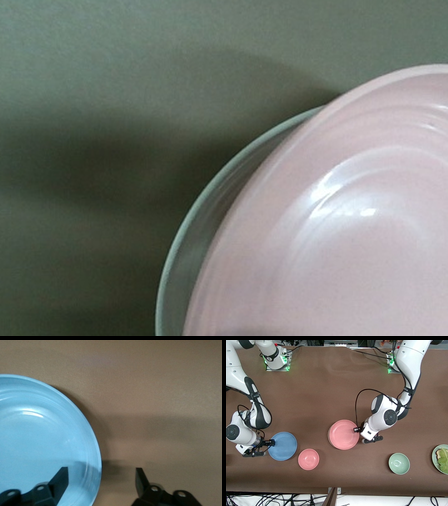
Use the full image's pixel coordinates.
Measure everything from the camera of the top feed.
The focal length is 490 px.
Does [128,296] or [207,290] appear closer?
[207,290]

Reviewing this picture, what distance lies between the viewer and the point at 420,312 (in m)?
0.20

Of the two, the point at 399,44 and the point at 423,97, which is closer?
the point at 423,97

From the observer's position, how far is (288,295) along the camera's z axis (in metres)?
0.17

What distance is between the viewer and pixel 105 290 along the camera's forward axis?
0.732 ft

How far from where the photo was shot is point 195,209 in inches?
7.75

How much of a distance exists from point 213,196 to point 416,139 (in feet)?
0.26

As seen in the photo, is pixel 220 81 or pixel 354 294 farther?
pixel 220 81

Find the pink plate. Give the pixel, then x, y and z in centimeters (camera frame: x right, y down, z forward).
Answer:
(398, 275), at (6.8, 4.2, 18.8)

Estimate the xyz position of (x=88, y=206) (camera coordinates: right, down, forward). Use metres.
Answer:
(-0.060, 0.017, 0.213)

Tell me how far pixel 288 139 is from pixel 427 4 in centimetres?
14.0

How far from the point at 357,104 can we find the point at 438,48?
117mm

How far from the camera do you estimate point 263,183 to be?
0.15m

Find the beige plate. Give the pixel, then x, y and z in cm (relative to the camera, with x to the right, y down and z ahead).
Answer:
[184, 254], at (-1.6, 3.5, 19.3)

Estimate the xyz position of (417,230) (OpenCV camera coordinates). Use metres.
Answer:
(0.075, 0.024, 0.187)

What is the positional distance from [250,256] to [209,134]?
8.0 cm

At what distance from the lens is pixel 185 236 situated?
19.5cm

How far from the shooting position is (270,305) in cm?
16.5

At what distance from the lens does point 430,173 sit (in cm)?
18.2
